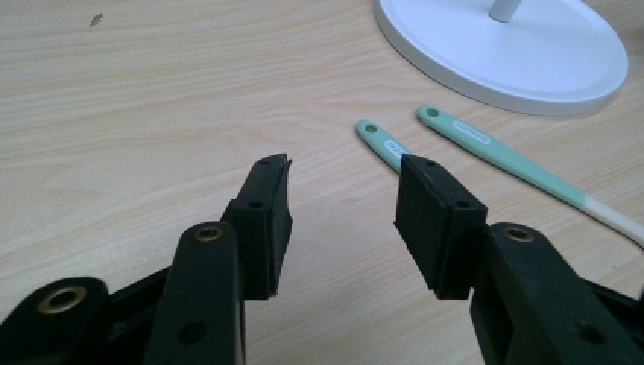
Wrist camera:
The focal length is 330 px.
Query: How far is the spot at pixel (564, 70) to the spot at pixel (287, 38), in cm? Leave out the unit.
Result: 20.8
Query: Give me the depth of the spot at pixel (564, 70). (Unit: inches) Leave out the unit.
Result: 9.6
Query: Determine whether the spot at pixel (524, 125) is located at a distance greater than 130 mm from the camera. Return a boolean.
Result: True
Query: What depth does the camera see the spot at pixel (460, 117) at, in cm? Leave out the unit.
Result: 21.7
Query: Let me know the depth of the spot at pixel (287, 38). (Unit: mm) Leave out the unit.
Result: 240
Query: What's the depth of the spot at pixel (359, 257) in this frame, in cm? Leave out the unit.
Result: 15.5
